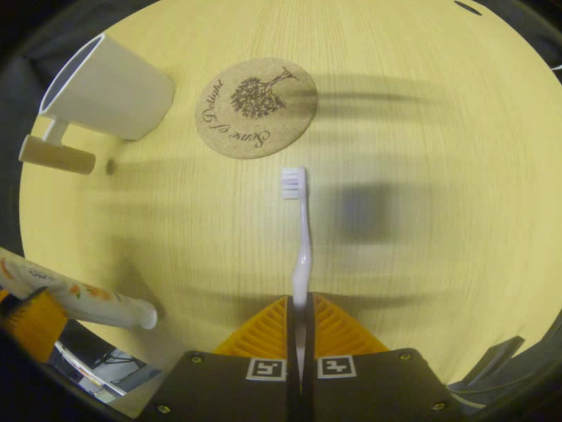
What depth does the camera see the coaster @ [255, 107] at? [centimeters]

14.9

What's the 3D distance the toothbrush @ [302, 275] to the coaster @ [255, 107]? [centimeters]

13.9

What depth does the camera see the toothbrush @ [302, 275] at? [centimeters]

14.2

